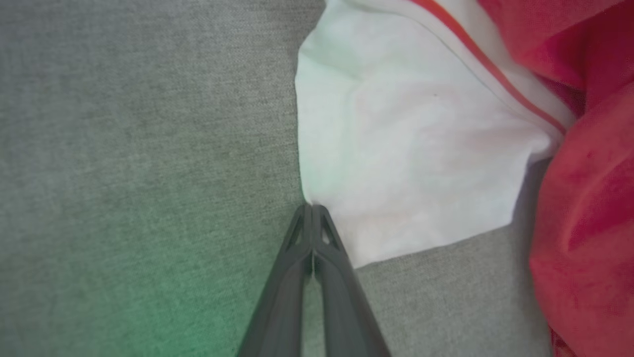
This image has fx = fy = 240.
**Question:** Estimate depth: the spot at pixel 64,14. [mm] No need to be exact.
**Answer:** 90 millimeters

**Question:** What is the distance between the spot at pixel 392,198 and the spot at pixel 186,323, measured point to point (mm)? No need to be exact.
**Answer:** 106 millimeters

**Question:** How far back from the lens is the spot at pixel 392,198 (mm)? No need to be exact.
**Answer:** 118 millimeters

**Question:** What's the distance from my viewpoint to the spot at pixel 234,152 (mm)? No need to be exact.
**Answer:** 108 millimeters

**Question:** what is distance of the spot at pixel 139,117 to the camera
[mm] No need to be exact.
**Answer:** 100 millimeters

